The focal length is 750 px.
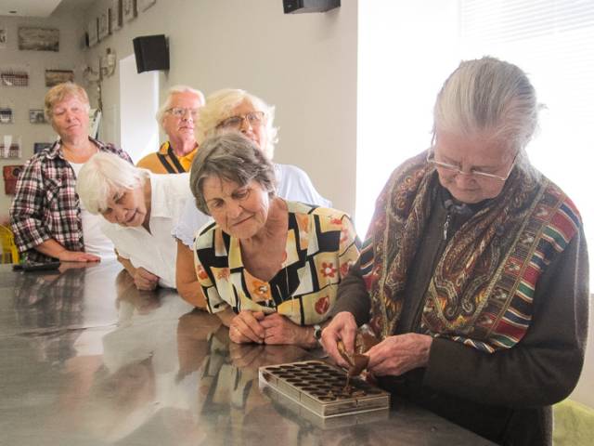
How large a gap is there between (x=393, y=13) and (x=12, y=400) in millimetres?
2715

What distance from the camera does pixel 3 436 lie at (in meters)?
1.41

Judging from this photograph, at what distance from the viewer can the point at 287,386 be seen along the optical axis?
5.17 feet

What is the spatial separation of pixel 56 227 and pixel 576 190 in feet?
8.53

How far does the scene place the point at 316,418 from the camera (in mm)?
1438

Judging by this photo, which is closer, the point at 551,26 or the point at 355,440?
the point at 355,440

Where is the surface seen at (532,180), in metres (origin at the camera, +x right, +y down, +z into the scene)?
(0.46, -0.08, 1.47)

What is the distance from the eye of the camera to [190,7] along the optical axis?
19.5 ft

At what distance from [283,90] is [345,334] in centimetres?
297

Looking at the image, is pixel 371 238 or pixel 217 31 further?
pixel 217 31

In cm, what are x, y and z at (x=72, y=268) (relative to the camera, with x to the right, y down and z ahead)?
(-108, 22, 363)

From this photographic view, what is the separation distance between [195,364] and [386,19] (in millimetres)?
2352

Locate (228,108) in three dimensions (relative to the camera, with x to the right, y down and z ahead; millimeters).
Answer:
(-244, -409, 2691)

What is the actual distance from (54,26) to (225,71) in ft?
17.5

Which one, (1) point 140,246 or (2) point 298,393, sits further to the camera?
(1) point 140,246

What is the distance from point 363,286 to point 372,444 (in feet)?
1.82

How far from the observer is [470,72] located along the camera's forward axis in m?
1.42

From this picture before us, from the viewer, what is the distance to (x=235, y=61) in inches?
203

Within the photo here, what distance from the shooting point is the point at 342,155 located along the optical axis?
12.7 ft

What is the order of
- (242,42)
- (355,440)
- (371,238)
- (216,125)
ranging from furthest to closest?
(242,42) > (216,125) > (371,238) > (355,440)

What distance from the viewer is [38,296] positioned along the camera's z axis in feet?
9.53

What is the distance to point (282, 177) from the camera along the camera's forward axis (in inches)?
110

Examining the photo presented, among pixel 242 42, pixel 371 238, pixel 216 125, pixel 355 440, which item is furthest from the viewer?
pixel 242 42
